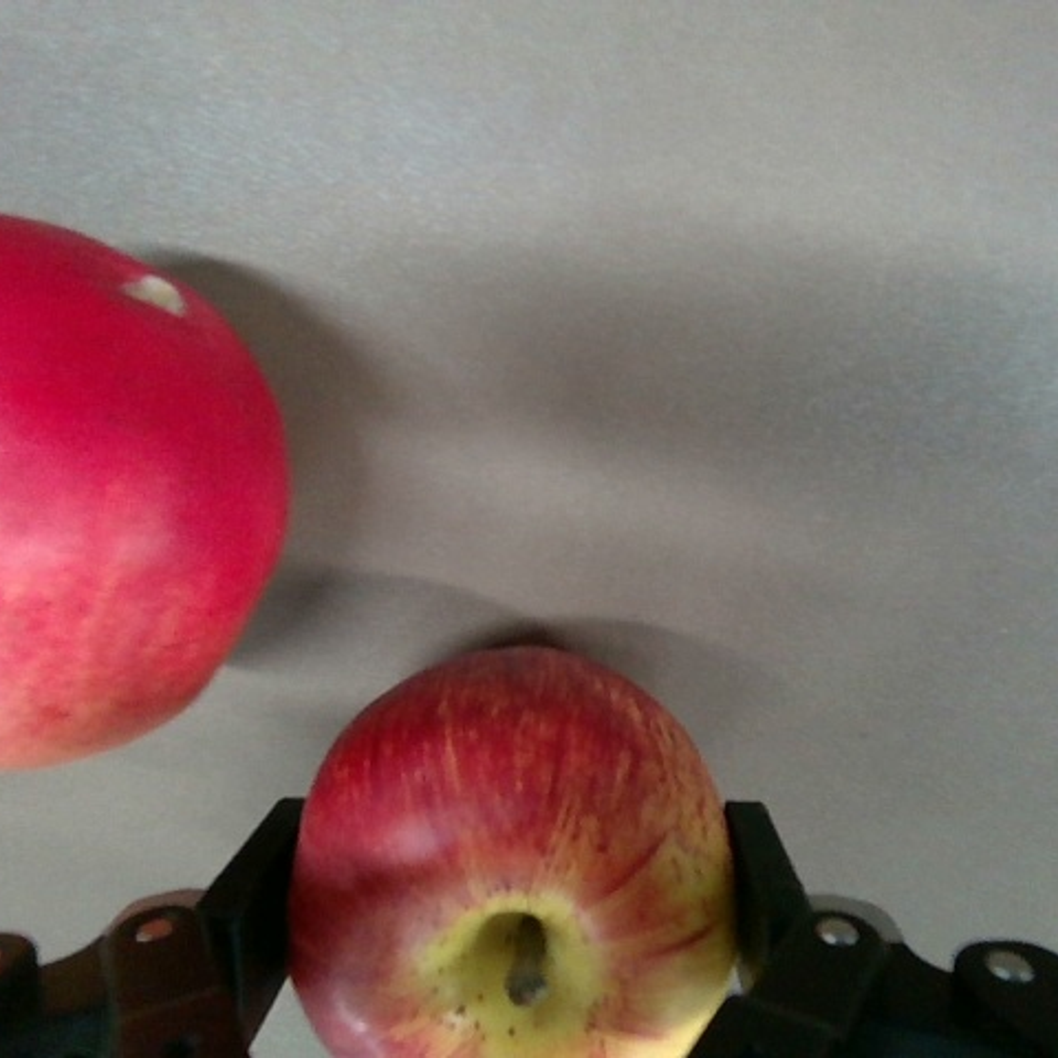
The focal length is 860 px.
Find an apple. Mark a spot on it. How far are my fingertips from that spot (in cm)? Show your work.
Where the fingertips would meet: pixel (519, 861), depth: about 16.4 cm
Apple: pixel (514, 860), depth: about 11.7 cm
Ahead = object depth - fingertip depth = 11.7 - 16.4 = -4.7 cm
Right of the fingertips: about 0.2 cm
Down from the fingertips: about -1.8 cm
Distance = sqrt(ahead^2 + right^2 + down^2) = sqrt((-4.7)^2 + 0.2^2 + (-1.8)^2) = 5.0 cm
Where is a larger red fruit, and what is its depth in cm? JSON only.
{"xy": [73, 457], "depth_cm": 10.0}
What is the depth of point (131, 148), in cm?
14.8
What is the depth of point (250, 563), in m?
0.12
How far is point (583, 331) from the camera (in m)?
0.16
